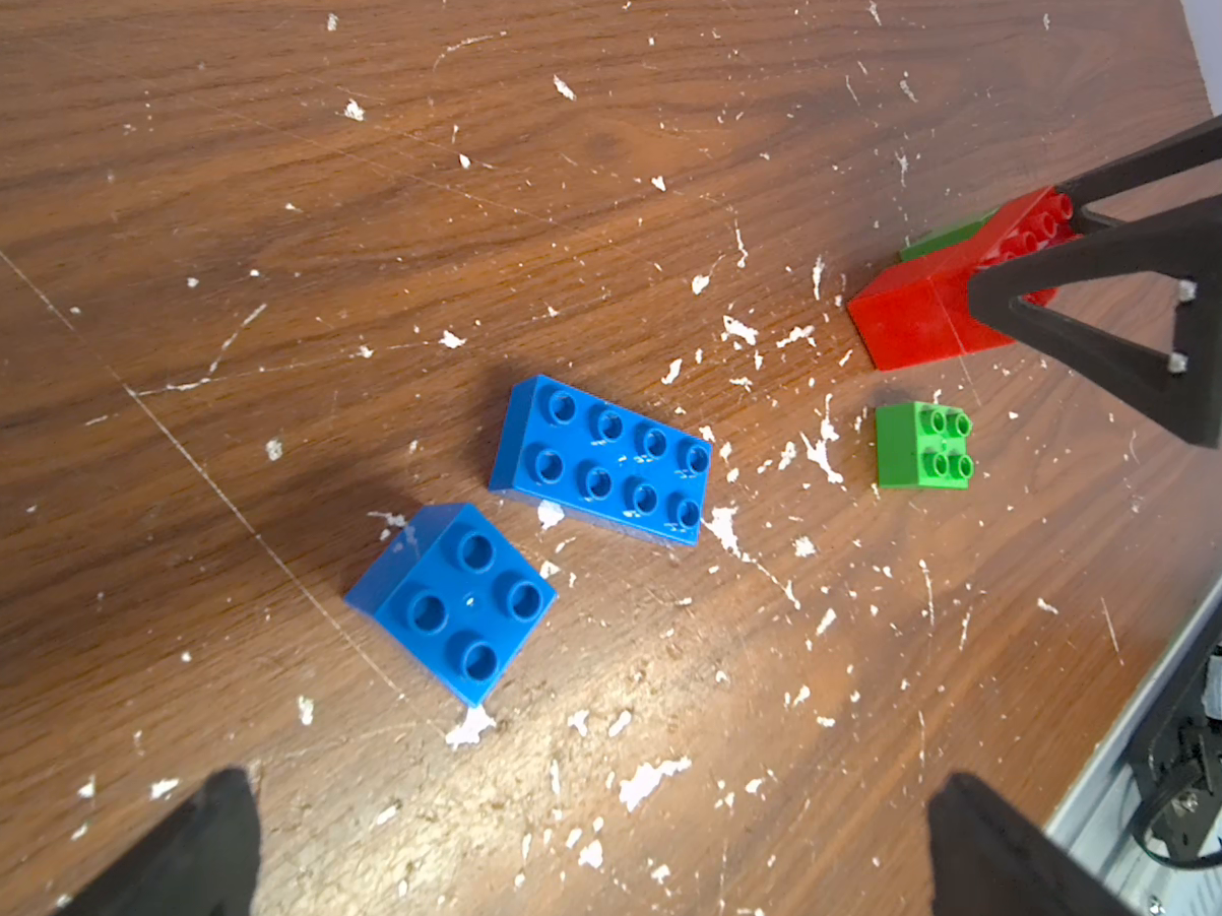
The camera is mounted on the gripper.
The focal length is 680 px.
Question: Which side of the green brick at [920, 433] is the blue square brick at [453, 589] on in the image, left or right?
(a) right
(b) left
Answer: b

Question: Using the blue square brick at [453, 589] as the baseline, is the green brick at [920, 433] farther from the camera or closer to it?
(a) farther
(b) closer
Answer: a

Question: Is the green brick at [920, 433] wider than what fits between fingers that open to 0.02 metres?
(a) No
(b) Yes
Answer: b

Question: What vertical direction in the picture is the blue square brick at [453, 589] from the green brick at [920, 433], up or down?
(a) up
(b) down
Answer: b

